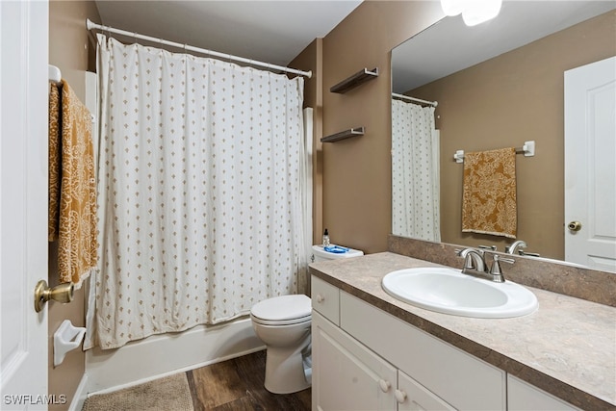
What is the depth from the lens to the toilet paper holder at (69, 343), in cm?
122.5
